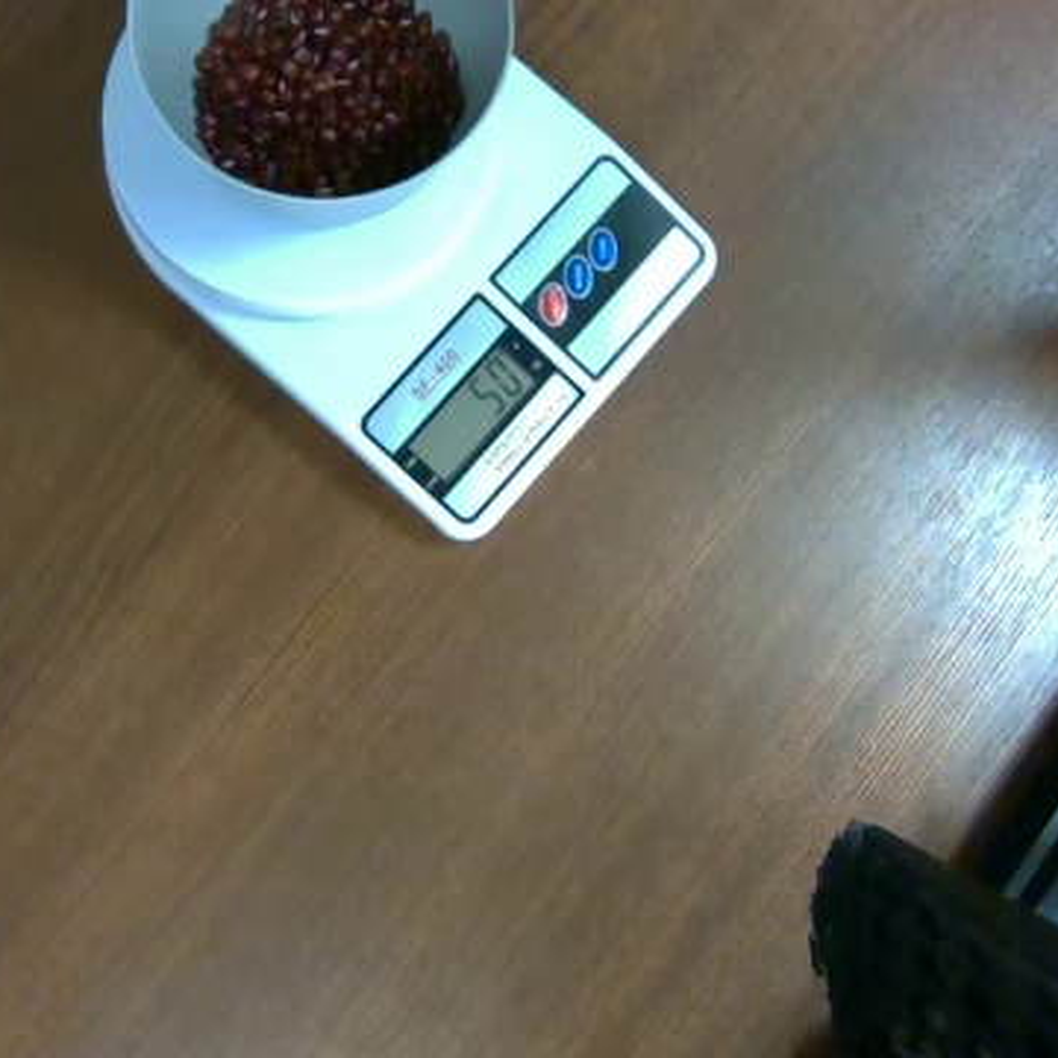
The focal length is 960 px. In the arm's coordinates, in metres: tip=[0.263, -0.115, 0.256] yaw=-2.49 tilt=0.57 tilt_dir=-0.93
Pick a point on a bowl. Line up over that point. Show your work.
Bowl: pixel (486, 57)
Where the gripper would land: (380, 699)
Gap right in the image ≈ 0.032 m
Gap up in the image ≈ 0.212 m
Image right, in the arm's axes = (cos(yaw), sin(yaw)) = (cos(-2.49), sin(-2.49)) = (-0.795, -0.606)
Image up, in the arm's axes = (-sin(yaw), cos(yaw)) = (0.606, -0.795)
Move = gap right × image right + gap up × image up = 0.032 × (-0.795, -0.606) + 0.212 × (0.606, -0.795) = (0.103, -0.188) m
Goal = tip + move = (0.263, -0.115) + (0.103, -0.188) = (0.366, -0.303) m
Distance to move = √(0.103² + (-0.188)²) = 0.214 m
Already lined up (within 0.02 m)? 0.214 ≥ 0.02, so no
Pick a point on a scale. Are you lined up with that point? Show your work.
Scale: pixel (454, 321)
Where the gripper would land: (380, 699)
Gap right in the image ≈ 0.026 m
Gap up in the image ≈ 0.139 m
Image right, in the arm's axes = (cos(yaw), sin(yaw)) = (cos(-2.49), sin(-2.49)) = (-0.795, -0.606)
Image up, in the arm's axes = (-sin(yaw), cos(yaw)) = (0.606, -0.795)
Move = gap right × image right + gap up × image up = 0.026 × (-0.795, -0.606) + 0.139 × (0.606, -0.795) = (0.064, -0.126) m
Goal = tip + move = (0.263, -0.115) + (0.064, -0.126) = (0.327, -0.241) m
Distance to move = √(0.064² + (-0.126)²) = 0.141 m
Lined up (within 0.02 m)? 0.141 ≥ 0.02, so no
